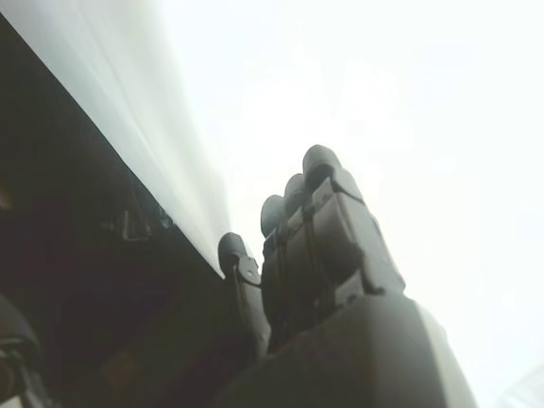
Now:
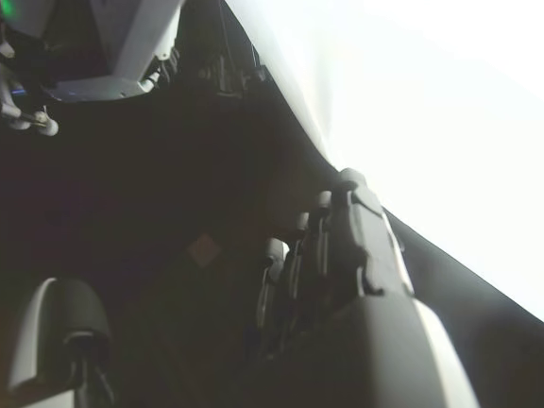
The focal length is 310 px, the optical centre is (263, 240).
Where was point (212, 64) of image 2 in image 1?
[117, 217]
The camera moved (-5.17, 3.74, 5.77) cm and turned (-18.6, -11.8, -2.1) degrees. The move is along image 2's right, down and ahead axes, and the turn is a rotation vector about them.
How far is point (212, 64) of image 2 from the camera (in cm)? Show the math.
Match in image 1: (117, 217)
Lens distortion: small
Corrected for the turn = (117, 217) rotated by (18.6, 11.8, 2.1) degrees = (184, 111)
Disparity in y = 111 - 64 = 47 px
Pixels from centre = 111 - 240 = -129 px
Depth = (focal length × move down - pixels from centre × move ahead) / disparity = (310 × 3.74 - (-129) × 5.77) / 47 = (1159.4 - (-744.33)) / 47 = 1903.73 / 47 = 40.5 cm
